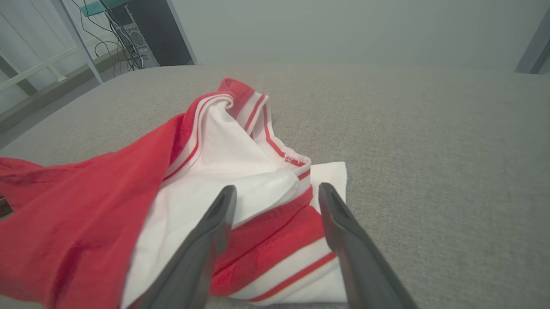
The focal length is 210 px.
How much distance separates the camera from the striped hem at <275, 240>? Not visible? Then just say "skip". 11.5cm
Is it point <67, 46> or point <178, 267> that's farther from the camera? point <67, 46>
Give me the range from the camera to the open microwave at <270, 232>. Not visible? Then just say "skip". skip
